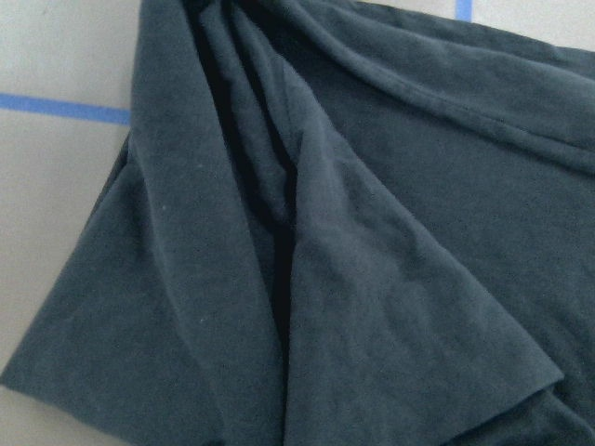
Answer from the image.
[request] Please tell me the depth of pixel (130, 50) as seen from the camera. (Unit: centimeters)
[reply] The depth is 26.1 cm.
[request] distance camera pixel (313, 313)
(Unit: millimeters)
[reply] I'd estimate 181 mm.
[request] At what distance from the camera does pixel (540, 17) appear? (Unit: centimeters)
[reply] Looks like 26.4 cm.
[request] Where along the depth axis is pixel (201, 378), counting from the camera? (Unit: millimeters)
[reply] Pixel (201, 378) sits about 192 mm away.
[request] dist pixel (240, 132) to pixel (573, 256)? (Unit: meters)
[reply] Around 0.181 m.
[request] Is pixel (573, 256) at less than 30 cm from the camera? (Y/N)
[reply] Y
